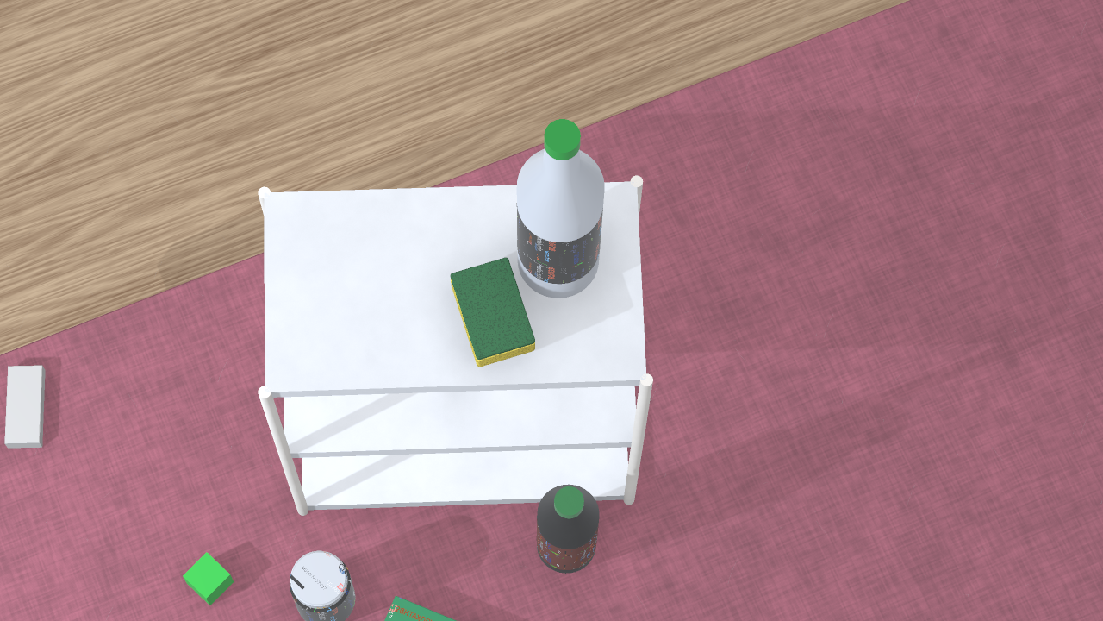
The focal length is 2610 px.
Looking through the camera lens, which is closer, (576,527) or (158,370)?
(576,527)

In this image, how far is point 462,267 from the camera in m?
2.432

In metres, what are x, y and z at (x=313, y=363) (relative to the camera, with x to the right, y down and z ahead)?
(-0.219, 0.049, 2.401)

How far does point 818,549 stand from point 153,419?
0.731m

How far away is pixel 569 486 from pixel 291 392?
39.4 centimetres

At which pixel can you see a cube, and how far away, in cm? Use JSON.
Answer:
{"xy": [208, 579], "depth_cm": 274.5}

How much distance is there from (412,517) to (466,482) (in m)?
0.070

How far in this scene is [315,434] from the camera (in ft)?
8.520

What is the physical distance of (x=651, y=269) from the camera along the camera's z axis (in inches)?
114.05

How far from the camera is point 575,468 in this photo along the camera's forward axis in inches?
110.42

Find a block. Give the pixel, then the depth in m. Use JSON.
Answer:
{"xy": [25, 406], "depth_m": 2.820}

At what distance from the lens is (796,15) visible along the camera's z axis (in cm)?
385.2

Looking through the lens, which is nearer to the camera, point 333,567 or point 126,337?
point 333,567

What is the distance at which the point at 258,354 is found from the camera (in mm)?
2861

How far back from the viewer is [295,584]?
8.776 feet

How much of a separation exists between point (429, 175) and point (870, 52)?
37.62 inches

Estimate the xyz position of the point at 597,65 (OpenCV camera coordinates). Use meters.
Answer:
(0.067, -0.357, 3.823)

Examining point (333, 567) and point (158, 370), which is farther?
point (158, 370)

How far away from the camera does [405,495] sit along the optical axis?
279.4 cm
